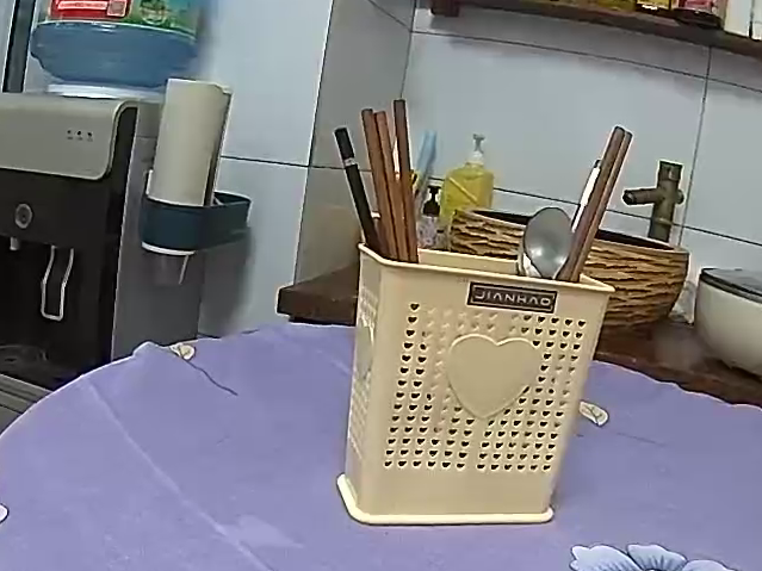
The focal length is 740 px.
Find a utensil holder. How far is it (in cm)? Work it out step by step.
Position in the image: (469, 386)
Edges: (352, 382), (579, 404)
Size in pixels = sqrt((579 - 352)**2 + (404 - 382)**2) = 228 px
Real size ~ 13.7 cm
Depth = focal length * real size / size in pixels = 740 * 13.7 / 228 = 44.5 cm
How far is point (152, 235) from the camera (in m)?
0.929
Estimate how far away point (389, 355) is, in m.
0.395
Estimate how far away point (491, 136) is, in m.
1.381
